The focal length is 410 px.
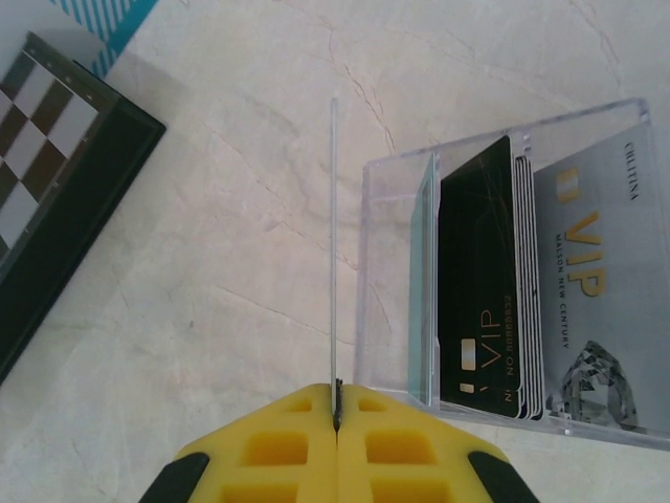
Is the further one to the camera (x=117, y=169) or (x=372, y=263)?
(x=117, y=169)

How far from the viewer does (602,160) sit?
0.127 meters

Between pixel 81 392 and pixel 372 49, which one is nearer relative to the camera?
pixel 372 49

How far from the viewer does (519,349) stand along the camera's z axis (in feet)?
0.411

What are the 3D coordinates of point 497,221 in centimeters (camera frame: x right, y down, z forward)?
(5.7, -1.1, 14.0)

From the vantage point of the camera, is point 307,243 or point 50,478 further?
point 50,478

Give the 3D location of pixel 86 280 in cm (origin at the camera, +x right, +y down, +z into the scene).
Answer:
(-19.0, 2.1, 31.8)

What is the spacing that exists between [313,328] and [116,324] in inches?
6.23

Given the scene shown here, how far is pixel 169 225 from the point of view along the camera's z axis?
29.4 cm

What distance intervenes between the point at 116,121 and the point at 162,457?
22.9 cm

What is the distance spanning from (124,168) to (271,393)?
8.16 inches

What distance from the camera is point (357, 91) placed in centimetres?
25.2

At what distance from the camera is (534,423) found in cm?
12.2

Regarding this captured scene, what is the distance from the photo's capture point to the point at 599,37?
0.652 feet

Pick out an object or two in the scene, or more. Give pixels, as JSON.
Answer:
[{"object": "clear panel", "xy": [334, 241]}]

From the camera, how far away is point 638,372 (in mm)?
113

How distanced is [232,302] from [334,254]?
73 mm

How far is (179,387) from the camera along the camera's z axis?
0.255 meters
